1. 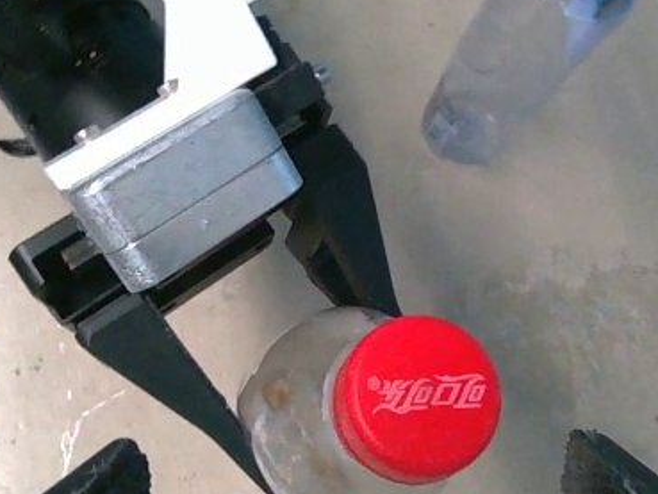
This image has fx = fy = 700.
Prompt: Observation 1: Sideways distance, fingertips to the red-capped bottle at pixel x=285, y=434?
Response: 1.8 centimeters left.

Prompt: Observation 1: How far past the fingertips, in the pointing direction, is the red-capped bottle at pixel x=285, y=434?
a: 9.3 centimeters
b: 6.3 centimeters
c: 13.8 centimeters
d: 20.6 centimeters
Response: b

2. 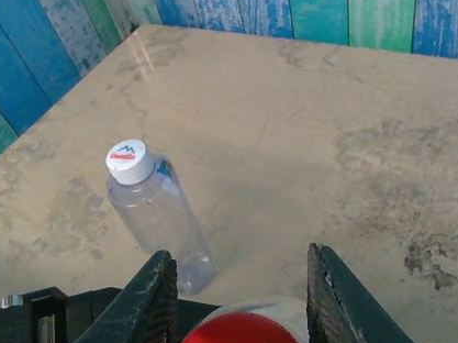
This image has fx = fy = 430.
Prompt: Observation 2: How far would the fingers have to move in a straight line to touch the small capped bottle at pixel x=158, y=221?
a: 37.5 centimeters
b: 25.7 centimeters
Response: b

